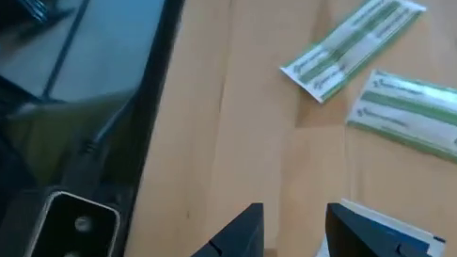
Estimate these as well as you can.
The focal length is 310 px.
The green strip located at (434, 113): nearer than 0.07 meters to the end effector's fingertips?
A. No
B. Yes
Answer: A
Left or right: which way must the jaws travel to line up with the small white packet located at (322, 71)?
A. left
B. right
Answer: B
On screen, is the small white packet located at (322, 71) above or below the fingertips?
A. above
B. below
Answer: A
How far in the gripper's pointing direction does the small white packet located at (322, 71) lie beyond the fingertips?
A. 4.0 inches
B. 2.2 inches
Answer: A
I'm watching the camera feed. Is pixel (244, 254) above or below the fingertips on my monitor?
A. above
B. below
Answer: B
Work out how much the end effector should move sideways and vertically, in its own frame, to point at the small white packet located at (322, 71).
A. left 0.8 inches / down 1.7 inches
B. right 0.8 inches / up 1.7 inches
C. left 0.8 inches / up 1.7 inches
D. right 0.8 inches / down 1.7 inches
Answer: B
